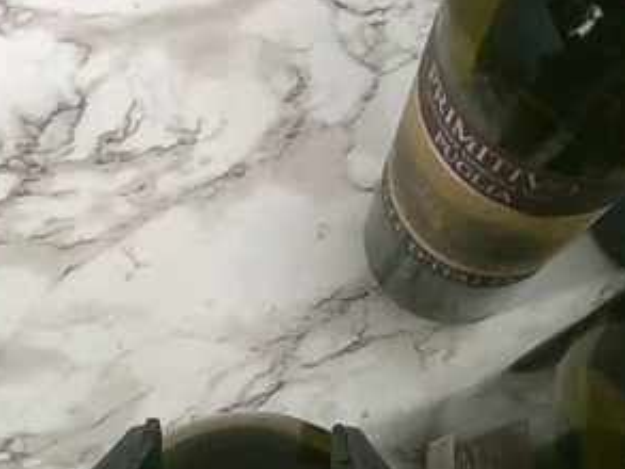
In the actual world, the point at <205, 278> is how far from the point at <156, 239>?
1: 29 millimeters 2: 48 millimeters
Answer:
1: 29 millimeters
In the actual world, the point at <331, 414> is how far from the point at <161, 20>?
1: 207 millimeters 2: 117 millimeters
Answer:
1: 207 millimeters
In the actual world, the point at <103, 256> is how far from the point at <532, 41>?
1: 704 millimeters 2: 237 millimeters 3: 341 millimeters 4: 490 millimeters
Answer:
2: 237 millimeters
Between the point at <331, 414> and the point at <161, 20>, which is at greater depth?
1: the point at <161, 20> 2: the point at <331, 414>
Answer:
1: the point at <161, 20>
